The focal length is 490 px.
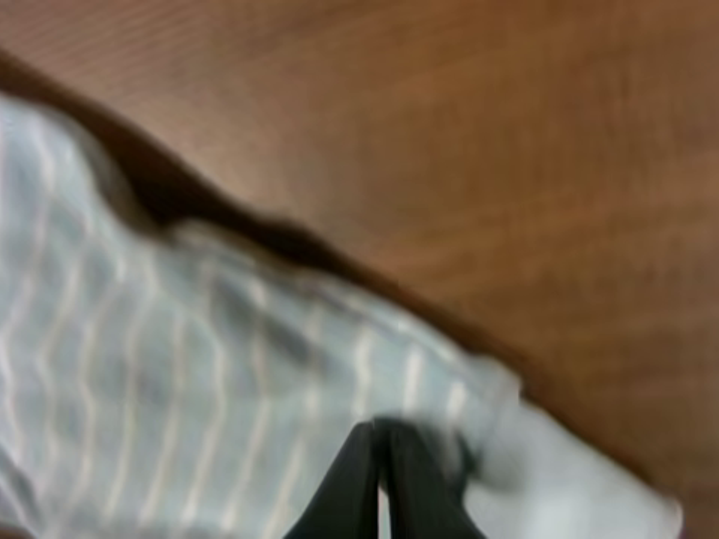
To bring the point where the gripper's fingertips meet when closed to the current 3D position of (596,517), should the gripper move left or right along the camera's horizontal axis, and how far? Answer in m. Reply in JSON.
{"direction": "right", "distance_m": 0.037}

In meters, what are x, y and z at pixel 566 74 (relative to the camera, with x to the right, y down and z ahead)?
(0.034, -0.032, 0.076)

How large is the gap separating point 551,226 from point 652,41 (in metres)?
0.03

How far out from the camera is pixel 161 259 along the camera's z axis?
4.11 inches

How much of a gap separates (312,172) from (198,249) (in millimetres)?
29

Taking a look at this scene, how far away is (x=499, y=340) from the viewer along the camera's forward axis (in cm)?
8.7

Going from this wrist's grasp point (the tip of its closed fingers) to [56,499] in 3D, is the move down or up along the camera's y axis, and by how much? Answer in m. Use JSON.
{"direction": "down", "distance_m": 0.027}

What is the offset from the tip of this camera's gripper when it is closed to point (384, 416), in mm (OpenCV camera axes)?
(-2, -6, 0)

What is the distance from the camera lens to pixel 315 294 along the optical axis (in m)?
0.10

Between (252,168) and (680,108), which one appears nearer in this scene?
(680,108)

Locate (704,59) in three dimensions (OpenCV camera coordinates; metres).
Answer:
(0.052, -0.032, 0.069)

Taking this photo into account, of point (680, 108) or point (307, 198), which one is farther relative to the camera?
point (307, 198)

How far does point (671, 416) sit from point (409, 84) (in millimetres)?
74

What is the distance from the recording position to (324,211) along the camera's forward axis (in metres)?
0.09

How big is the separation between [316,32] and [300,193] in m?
0.03

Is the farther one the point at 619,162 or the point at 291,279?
the point at 291,279

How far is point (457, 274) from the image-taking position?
88 millimetres

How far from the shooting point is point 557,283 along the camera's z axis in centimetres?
8.2

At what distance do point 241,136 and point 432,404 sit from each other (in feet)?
0.21

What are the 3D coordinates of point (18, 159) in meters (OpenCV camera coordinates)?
(-0.075, -0.024, 0.112)

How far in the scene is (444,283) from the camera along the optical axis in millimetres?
89

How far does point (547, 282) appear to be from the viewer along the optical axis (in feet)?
0.27

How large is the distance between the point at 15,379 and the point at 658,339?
0.15 meters

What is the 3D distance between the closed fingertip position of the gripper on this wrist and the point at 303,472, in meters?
0.02

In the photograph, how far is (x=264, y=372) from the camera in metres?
0.10
